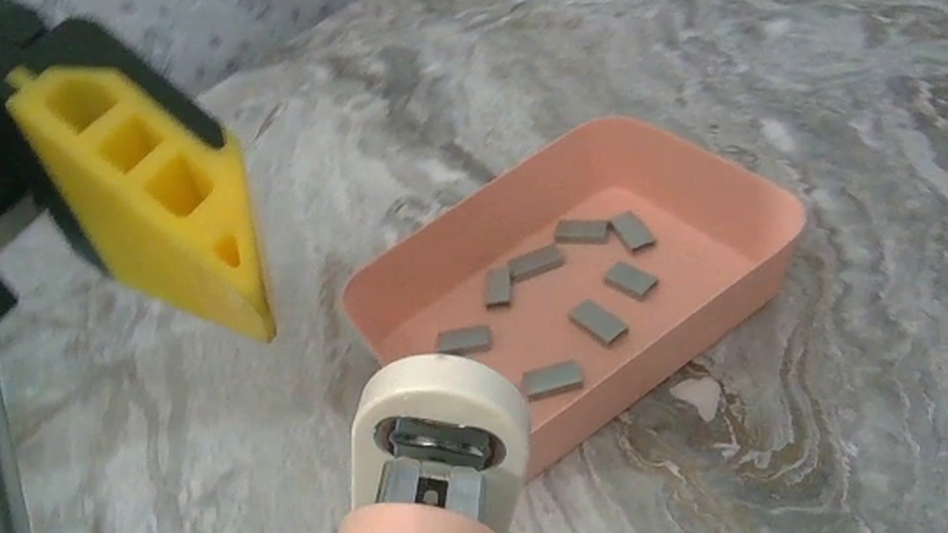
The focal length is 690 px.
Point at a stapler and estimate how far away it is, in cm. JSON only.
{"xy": [440, 416], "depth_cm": 9.8}
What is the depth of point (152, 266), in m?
0.146
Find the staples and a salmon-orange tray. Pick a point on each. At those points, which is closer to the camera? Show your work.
Staples: pixel (600, 321), depth ≈ 32.3 cm
Salmon-orange tray: pixel (721, 319), depth ≈ 28.7 cm
Comparison: 28.7 < 32.3
Closer to the camera: salmon-orange tray
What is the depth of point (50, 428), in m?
0.403
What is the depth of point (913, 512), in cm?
23.8
